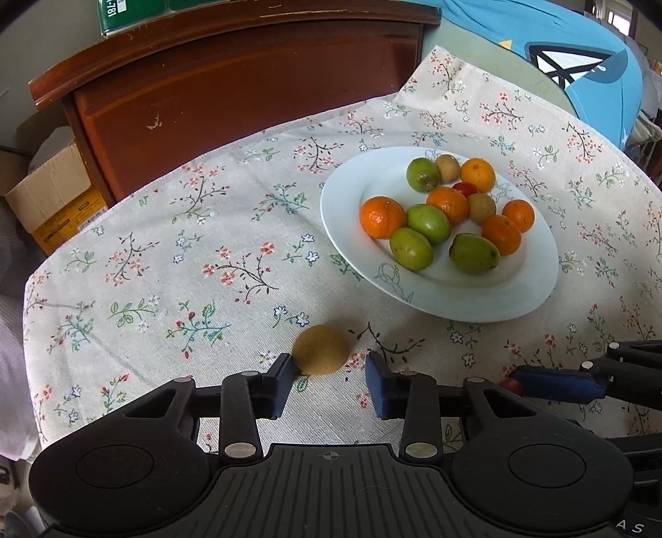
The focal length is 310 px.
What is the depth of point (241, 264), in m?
0.212
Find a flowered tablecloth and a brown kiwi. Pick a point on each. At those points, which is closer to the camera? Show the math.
Flowered tablecloth: at (174, 265), depth ~ 21.2 cm
Brown kiwi: at (322, 350), depth ~ 15.6 cm
Comparison: 15.6 < 21.2
Closer to the camera: brown kiwi
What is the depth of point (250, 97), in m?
0.264
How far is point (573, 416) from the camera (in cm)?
13.9
